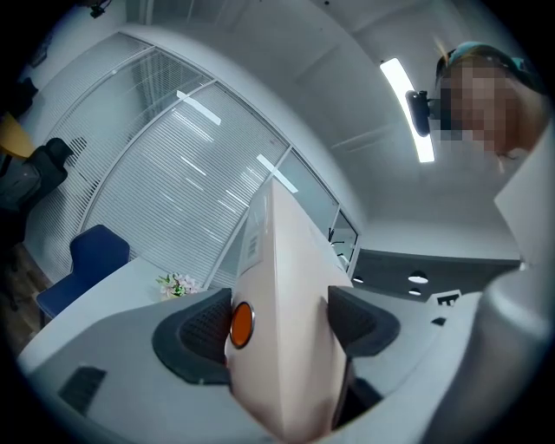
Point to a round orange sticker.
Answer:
(240, 323)

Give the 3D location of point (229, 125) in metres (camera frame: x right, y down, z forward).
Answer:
(-0.433, -0.860, 0.956)

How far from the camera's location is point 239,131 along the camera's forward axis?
101.3 centimetres

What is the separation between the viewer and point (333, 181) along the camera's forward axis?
1712 mm

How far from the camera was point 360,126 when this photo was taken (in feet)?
5.188

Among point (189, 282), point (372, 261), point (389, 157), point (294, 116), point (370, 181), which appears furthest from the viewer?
point (372, 261)

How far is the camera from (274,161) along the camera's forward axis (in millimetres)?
1215

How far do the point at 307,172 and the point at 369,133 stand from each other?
3.122ft

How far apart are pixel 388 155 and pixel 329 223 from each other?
1714mm

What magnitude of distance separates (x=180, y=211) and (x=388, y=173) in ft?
10.352

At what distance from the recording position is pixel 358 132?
5.510 feet

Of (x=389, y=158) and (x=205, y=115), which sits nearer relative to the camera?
(x=205, y=115)

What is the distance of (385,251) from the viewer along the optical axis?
5.824ft

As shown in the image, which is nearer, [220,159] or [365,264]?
[220,159]

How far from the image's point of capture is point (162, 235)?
723 millimetres

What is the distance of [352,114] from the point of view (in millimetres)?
1500

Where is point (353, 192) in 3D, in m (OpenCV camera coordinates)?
(1.283, -0.506, 2.029)

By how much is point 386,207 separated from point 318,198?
67.45 inches
